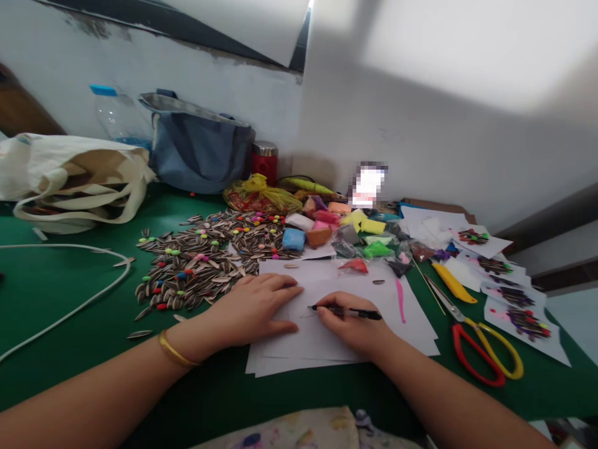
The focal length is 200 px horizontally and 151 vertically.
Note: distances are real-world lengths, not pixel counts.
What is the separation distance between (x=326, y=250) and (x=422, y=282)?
0.762ft

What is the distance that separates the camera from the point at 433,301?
0.36m

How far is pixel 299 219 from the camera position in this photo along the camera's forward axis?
1.521 ft

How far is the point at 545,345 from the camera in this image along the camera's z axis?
303 millimetres

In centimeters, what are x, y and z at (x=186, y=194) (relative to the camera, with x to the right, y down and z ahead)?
(-27.6, -10.0, 55.6)

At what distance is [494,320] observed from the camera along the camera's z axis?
337 mm

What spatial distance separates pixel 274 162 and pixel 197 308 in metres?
0.43

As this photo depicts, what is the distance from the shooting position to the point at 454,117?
382 millimetres

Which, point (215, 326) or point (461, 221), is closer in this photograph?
point (215, 326)

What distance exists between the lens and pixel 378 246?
413 mm

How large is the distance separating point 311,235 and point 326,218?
0.07 metres

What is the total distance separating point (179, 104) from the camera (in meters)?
0.45

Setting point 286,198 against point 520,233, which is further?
point 520,233

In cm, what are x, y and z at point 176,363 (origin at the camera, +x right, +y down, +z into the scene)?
(-12.5, 19.3, 22.6)

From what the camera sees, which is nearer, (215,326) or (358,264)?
(215,326)

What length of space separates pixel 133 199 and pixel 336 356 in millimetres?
515

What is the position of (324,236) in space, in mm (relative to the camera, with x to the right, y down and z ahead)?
(58, 36, 434)

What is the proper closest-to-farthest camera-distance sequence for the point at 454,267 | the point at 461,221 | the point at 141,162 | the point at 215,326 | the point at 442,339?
the point at 215,326 < the point at 442,339 < the point at 454,267 < the point at 141,162 < the point at 461,221

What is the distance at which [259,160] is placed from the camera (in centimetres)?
48.4

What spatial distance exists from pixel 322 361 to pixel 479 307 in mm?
357

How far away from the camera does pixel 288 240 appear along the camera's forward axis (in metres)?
0.42

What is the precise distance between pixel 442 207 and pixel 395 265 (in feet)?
1.25

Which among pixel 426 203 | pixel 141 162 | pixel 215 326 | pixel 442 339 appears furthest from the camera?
pixel 426 203
